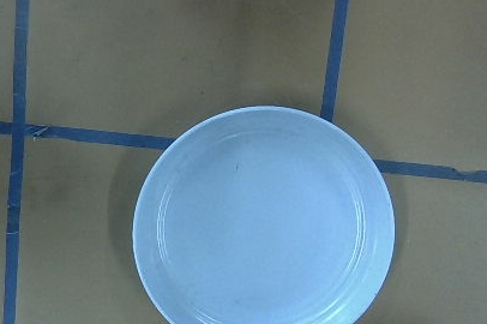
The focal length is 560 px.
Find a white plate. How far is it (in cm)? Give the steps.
Position in the image: (263, 232)
Opposite edges: (133, 232), (394, 232)
Span in pixels = 394 − 133 = 261 px
Real span ≈ 20.0 cm
Distance = focal length × real span / span in pixels = 560 × 20.0 / 261 = 42.9 cm
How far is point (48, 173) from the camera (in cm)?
44.8
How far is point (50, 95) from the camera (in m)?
0.437
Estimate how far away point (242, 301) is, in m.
0.460
